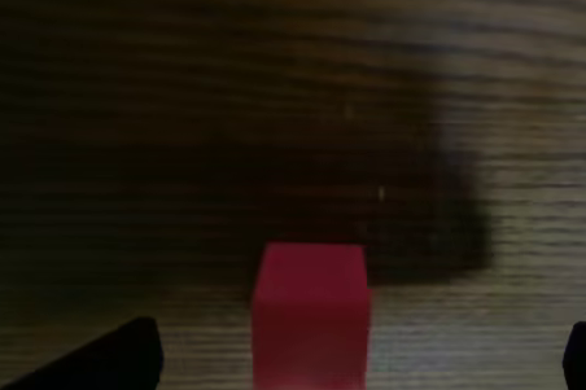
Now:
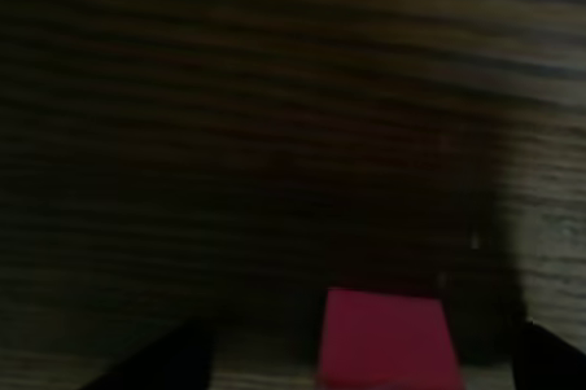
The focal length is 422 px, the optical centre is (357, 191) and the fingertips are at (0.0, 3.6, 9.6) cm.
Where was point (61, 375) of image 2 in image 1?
[34, 347]
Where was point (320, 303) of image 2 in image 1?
[259, 255]
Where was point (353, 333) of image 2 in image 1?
[284, 270]
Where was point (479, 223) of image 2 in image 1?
[389, 178]
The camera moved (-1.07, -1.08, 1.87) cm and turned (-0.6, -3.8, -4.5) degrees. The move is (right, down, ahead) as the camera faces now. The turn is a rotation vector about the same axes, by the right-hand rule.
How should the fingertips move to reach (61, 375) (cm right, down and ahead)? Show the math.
Same point in image 1: (34, 347)
Lens distortion: small
With the camera's turn undone = (34, 347) rotated by (0.6, 3.8, 4.5) degrees = (67, 311)
Parallax in y = 311 - 375 = -64 px
Pixels from centre = 311 - 191 = 120 px
Depth = (focal length × move down - pixels from centre × move ahead) / parallax = (422 × (-1.08) - 120 × 1.87) / (-64) = (-455.76 - 224.4) / (-64) = -680.16 / (-64) = 10.6 cm
Right of the camera = (x - centre x) × depth / focal length = (61 - 357) × 10.6 / 422 = -7.4 cm
Down from the camera = (y - centre y) × depth / focal length = (375 - 191) × 10.6 / 422 = 4.6 cm
Offset = (right, down, depth) - fingertips = (-7.4, 4.6, 10.6) - (0.0, 3.6, 9.6) = (-7.4, 1.0, 1.0) cm
Would the fingertips close on that exact spot? no
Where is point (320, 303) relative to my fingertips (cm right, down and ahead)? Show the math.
Same point in image 1: (259, 255)
Lens distortion: small
With the camera's turn undone = (259, 255) rotated by (0.6, 3.8, 4.5) degrees = (284, 243)
Parallax in y = 243 - 303 = -60 px
Pixels from centre = 243 - 191 = 52 px
Depth = (focal length × move down - pixels from centre × move ahead) / parallax = (422 × (-1.08) - 52 × 1.87) / (-60) = (-455.76 - 97.24) / (-60) = -553 / (-60) = 9.2 cm
Right of the camera = (x - centre x) × depth / focal length = (320 - 357) × 9.2 / 422 = -0.8 cm
Down from the camera = (y - centre y) × depth / focal length = (303 - 191) × 9.2 / 422 = 2.4 cm
Offset = (right, down, depth) - fingertips = (-0.8, 2.4, 9.2) - (0.0, 3.6, 9.6) = (-0.8, -1.2, -0.4) cm
Would the fingertips close on that exact spot? maybe
